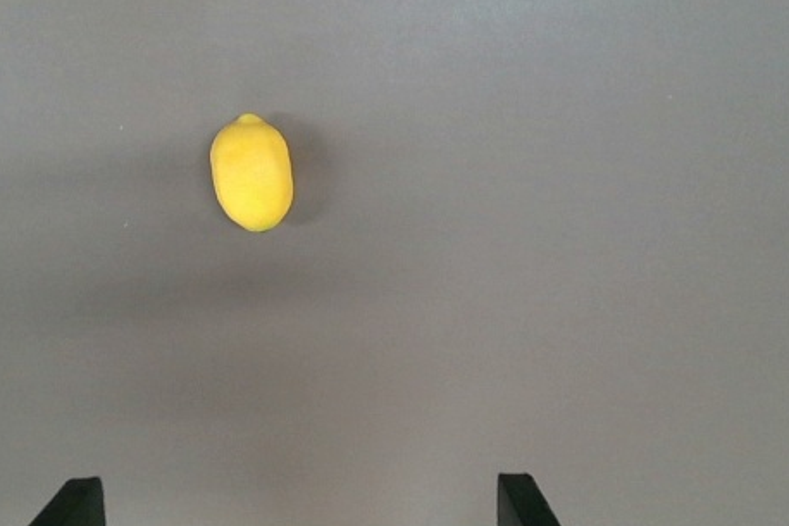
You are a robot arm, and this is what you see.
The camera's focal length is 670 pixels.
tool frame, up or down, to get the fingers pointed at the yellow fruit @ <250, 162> up
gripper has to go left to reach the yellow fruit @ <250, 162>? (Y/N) Y
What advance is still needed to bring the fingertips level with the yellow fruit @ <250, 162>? approx. 34.3 centimetres
